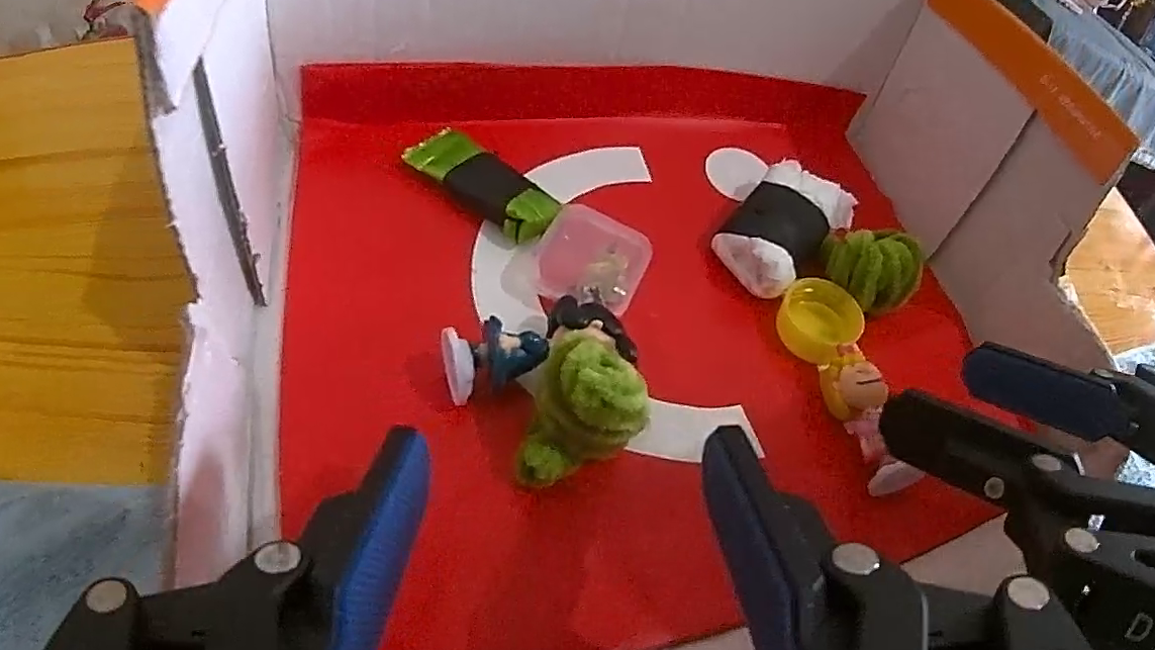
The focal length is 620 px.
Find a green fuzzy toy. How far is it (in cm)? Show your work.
Location: (589, 394)
Endpoints: (537, 403), (644, 427)
Apparent size = √((644 - 537)² + (427 - 403)²) = 110 px
Physical size ≈ 2.6 cm
Depth = focal length × physical size / apparent size = 620 × 2.6 / 110 = 14.7 cm
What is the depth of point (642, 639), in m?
0.132
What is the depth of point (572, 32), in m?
0.226
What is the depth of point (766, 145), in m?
0.269
